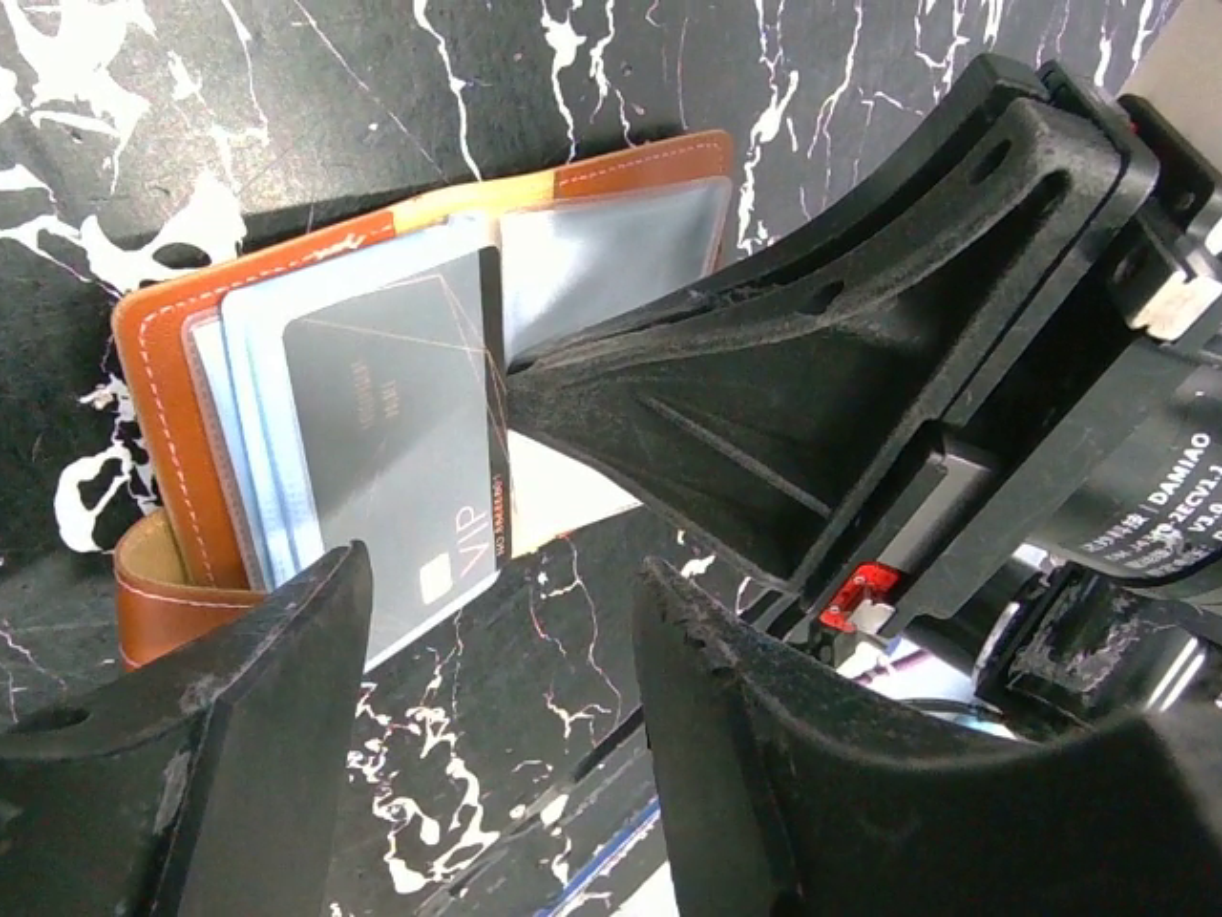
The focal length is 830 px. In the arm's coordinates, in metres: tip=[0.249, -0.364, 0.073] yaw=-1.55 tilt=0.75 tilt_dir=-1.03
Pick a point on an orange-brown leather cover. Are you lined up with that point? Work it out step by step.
Orange-brown leather cover: at (176, 558)
Spot straight below the gripper: (386, 481)
Error right in the image ≈ -0.043 m
Error up in the image ≈ -0.003 m
Image right, in the arm's axes = (cos(yaw), sin(yaw)) = (cos(-1.55), sin(-1.55)) = (0.021, -1.000)
Image up, in the arm's axes = (-sin(yaw), cos(yaw)) = (1.000, 0.021)
Move = error right × image right + error up × image up = -0.043 × (0.021, -1.000) + (-0.003) × (1.000, 0.021) = (-0.004, 0.043) m
Goal = tip + move = (0.249, -0.364) + (-0.004, 0.043) = (0.245, -0.321) m
Distance to move = √((-0.004)² + 0.043²) = 0.043 m
Lined up (within 0.02 m)? 0.043 ≥ 0.02, so no
